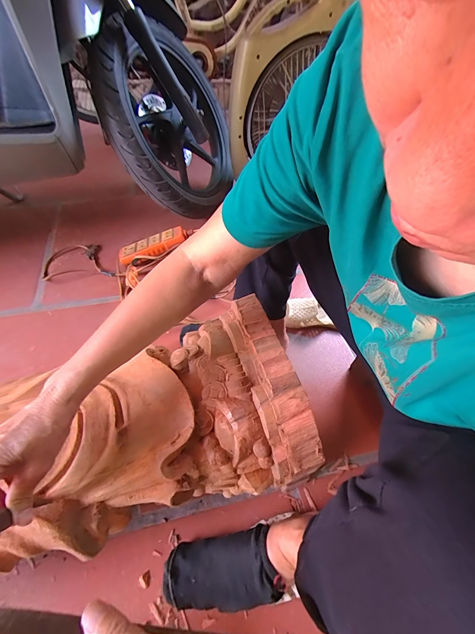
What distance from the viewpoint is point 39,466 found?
0.292 metres

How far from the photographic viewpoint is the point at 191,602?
0.404 m

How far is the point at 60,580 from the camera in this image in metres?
0.433

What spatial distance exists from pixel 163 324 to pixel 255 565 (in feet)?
1.167

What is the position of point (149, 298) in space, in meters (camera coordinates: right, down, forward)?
(-0.102, -0.021, 0.346)

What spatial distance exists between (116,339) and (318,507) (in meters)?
0.430

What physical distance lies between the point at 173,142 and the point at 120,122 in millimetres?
238

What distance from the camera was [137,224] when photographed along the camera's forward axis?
3.112 ft

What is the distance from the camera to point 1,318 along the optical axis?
2.336 ft

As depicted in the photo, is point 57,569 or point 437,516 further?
point 57,569

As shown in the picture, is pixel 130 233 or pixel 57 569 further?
pixel 130 233

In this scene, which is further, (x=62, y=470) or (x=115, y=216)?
(x=115, y=216)

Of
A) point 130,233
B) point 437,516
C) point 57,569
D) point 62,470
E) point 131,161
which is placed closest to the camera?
point 437,516

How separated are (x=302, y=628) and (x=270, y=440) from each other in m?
0.274

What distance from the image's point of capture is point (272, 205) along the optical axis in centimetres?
28.1

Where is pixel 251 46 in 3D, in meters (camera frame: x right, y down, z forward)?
(0.038, -0.706, 0.781)

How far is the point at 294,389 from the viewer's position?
40.4 centimetres

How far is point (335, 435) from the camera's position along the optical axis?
1.949 feet

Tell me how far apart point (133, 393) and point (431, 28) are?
1.459 ft

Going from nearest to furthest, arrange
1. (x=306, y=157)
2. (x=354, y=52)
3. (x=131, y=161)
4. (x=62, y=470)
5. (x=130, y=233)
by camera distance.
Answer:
(x=354, y=52)
(x=306, y=157)
(x=62, y=470)
(x=131, y=161)
(x=130, y=233)

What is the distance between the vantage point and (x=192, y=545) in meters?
0.444

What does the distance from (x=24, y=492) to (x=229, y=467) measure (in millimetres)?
225

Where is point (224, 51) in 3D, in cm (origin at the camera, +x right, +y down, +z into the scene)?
(-5.9, -120.8, 136.3)
